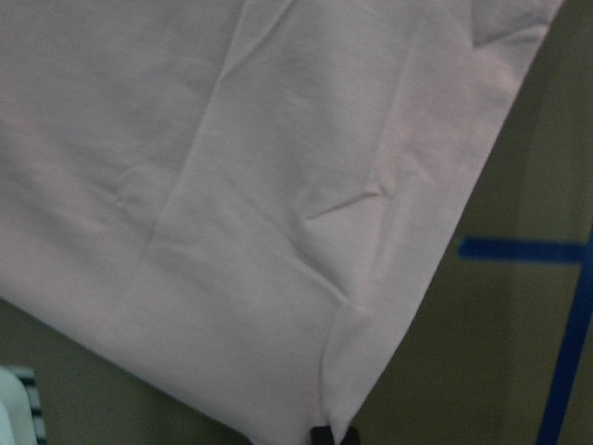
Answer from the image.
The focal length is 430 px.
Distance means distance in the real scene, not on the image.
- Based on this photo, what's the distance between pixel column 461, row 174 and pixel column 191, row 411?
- 15.5 cm
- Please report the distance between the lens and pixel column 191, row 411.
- 19.2 cm
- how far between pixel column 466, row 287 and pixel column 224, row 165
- 11.8 cm
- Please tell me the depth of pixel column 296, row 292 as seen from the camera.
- 17.1 cm
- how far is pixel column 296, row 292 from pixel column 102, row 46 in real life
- 12.4 cm
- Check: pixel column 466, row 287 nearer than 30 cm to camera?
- yes
